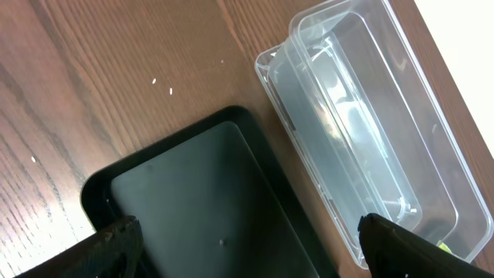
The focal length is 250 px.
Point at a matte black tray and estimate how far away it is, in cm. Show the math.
Pixel: (201, 185)
Edge pixels: (140, 264), (289, 185)
Size in pixels = sqrt((289 - 140)**2 + (264 - 185)**2) = 169 px
True size ~ 18.9 cm
Distance = focal length * true size / size in pixels = 250 * 18.9 / 169 = 28.0 cm
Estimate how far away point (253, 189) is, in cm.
31.2
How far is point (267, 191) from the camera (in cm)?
31.7
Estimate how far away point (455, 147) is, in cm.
29.2
